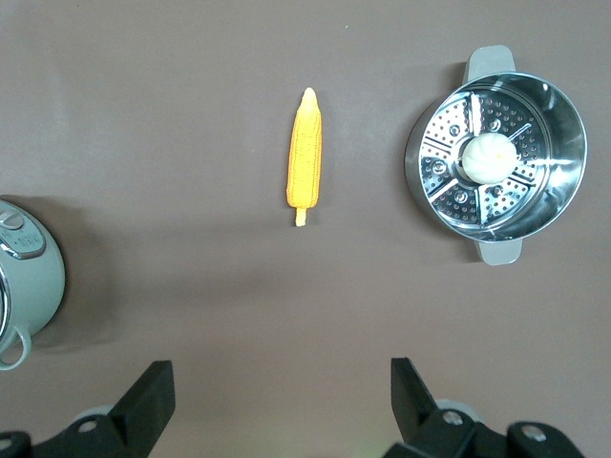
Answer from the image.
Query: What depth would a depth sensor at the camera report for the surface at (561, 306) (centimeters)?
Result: 63.3 centimeters
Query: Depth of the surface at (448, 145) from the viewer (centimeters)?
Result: 58.7 centimeters
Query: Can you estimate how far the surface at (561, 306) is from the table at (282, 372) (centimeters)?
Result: 50.0 centimeters
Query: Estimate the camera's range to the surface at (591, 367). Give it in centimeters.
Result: 65.2 centimeters
